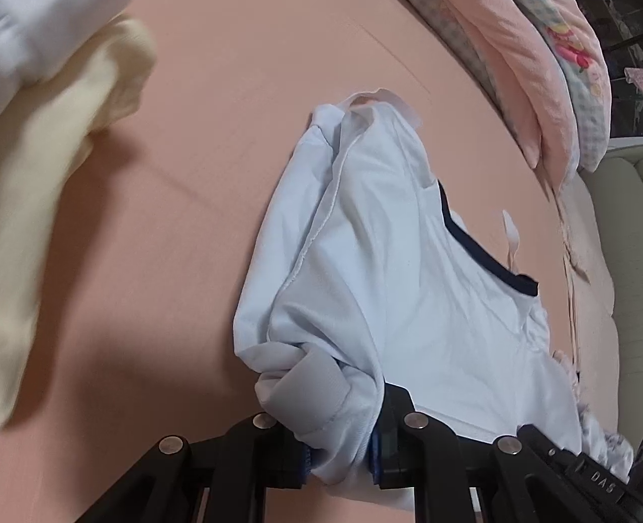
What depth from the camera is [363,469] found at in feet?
0.26

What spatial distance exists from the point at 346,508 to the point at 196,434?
0.11 m

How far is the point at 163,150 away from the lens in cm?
15.5

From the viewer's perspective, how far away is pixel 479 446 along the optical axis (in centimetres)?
6.6

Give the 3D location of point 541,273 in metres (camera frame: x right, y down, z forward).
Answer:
(0.392, 0.015, 0.450)

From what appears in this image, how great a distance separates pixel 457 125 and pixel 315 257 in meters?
0.39

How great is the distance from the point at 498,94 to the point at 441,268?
1.905 feet

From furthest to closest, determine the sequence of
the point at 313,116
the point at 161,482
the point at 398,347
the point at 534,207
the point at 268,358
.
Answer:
1. the point at 534,207
2. the point at 313,116
3. the point at 398,347
4. the point at 268,358
5. the point at 161,482

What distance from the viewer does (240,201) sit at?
175 mm

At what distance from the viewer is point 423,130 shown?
12.69 inches

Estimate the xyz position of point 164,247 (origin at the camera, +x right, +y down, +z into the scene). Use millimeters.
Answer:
(-81, -8, 144)

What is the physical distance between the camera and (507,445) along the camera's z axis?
5.9cm

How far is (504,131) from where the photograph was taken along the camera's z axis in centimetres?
55.6

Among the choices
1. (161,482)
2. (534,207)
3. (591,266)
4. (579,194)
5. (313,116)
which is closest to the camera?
(161,482)

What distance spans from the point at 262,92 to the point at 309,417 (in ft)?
0.71

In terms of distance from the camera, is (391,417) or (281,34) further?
(281,34)

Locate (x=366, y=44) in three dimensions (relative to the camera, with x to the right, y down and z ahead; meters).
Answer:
(0.052, -0.276, 0.318)

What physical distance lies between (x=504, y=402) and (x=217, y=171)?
0.966 ft

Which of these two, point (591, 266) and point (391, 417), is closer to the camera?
point (391, 417)

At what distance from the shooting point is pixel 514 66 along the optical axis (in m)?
0.44

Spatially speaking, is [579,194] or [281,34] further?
[579,194]

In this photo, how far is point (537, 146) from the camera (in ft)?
1.83

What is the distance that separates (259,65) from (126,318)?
0.687 feet
